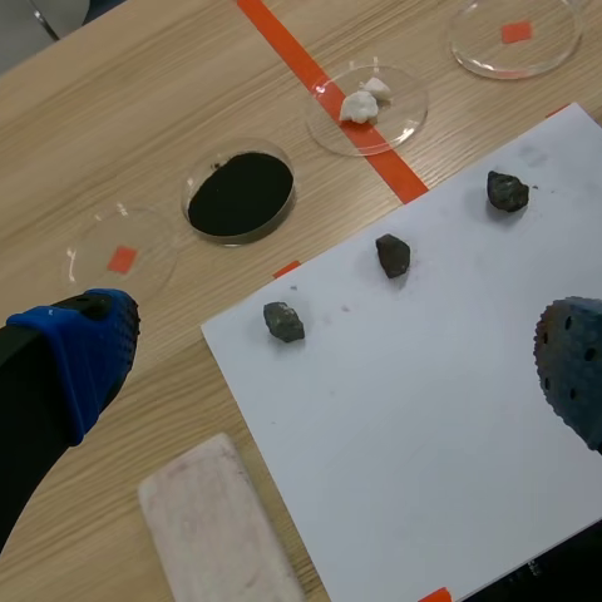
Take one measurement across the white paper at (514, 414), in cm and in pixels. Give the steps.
Real size ≈ 21.3 cm
Edge pixels: (397, 210), (581, 529)
Size in the image = √((581 - 397)² + (529 - 210)²) = 368 px
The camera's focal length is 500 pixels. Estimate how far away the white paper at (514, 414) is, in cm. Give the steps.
Depth = focal length · real size / size in the image = 500 · 21.3 / 368 = 28.9 cm
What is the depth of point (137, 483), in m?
0.305
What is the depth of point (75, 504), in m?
0.308
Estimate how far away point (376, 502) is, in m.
0.270
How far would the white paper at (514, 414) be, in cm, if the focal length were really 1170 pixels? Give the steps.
Depth = focal length · real size / size in the image = 1170 · 21.3 / 368 = 67.7 cm
